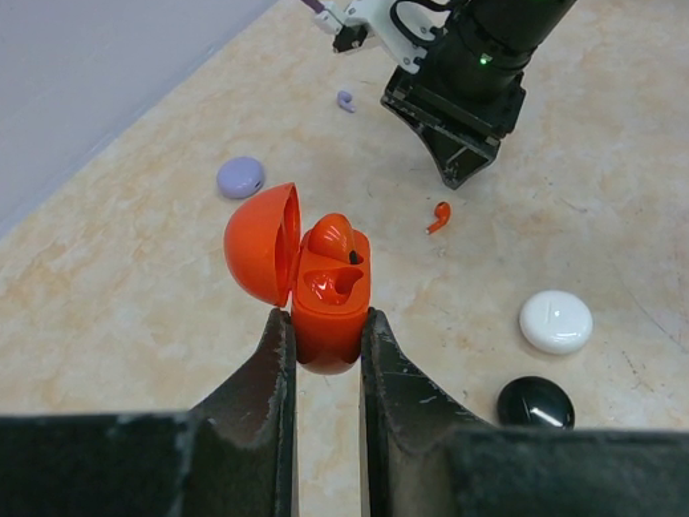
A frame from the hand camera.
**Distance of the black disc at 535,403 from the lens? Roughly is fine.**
That's 34 centimeters.

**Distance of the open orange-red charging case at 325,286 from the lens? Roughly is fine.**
That's 13 centimeters.

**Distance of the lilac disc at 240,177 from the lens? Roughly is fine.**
That's 53 centimeters.

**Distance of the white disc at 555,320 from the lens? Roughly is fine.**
That's 37 centimeters.

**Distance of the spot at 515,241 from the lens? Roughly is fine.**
That's 44 centimeters.

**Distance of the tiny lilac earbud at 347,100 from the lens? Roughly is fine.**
That's 59 centimeters.

